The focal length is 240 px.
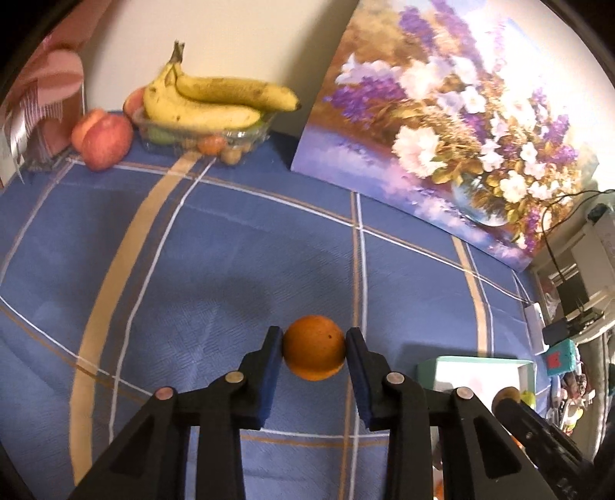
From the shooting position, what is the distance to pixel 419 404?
6.1 centimetres

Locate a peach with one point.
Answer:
(103, 139)

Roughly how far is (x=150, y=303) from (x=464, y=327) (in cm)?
35.3

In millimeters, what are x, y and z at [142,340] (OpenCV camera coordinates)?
(-132, 55, 145)

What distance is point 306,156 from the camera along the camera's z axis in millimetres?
279

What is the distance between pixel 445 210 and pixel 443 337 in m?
0.203

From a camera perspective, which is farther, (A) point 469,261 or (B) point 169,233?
(A) point 469,261

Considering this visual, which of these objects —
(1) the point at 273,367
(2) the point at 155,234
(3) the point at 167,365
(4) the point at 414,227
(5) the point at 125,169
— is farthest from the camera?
(4) the point at 414,227

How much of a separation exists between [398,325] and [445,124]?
0.262 meters

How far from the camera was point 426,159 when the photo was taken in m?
0.269

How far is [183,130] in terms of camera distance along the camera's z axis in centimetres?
21.6

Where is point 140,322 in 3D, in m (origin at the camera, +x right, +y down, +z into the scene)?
(-0.137, 0.042, 0.150)

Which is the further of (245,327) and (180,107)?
(180,107)

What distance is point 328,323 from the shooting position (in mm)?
125

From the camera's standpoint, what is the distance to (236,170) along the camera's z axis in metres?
0.263

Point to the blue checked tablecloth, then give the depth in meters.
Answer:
(215,246), 0.205 meters

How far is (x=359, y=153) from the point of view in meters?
0.273

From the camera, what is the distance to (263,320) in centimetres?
18.8

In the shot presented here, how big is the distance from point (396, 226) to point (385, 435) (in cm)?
25.9
